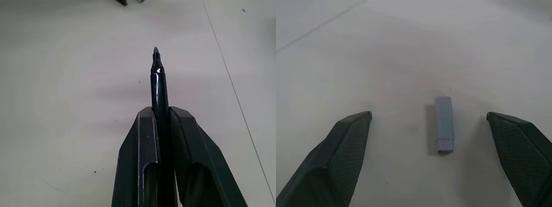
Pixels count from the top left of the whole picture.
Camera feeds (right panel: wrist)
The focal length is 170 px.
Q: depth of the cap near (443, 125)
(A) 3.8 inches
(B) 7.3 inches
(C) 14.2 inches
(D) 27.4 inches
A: A
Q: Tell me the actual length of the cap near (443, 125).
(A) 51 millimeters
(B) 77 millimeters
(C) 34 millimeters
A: C
